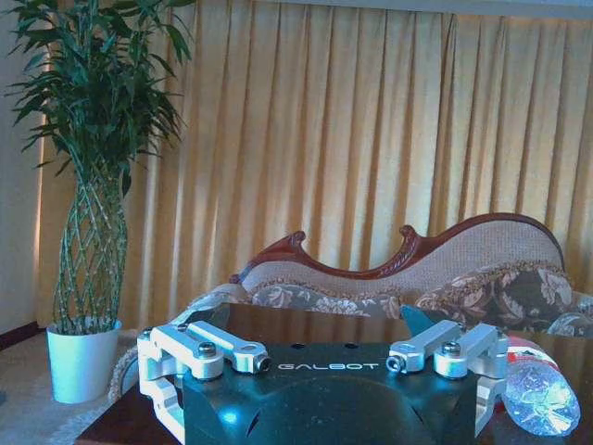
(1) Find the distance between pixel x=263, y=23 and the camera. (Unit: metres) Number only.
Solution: 2.39
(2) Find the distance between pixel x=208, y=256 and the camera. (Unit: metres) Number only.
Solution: 2.49
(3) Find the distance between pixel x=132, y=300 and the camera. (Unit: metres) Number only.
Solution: 2.49
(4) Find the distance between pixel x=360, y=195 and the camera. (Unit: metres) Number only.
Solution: 2.41
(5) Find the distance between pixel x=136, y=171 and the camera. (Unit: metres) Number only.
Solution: 2.46
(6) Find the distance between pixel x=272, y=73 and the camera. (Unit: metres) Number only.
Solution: 2.41
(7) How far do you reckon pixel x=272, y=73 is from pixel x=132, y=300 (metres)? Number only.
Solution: 1.81
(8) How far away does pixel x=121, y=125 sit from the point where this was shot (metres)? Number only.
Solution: 1.74
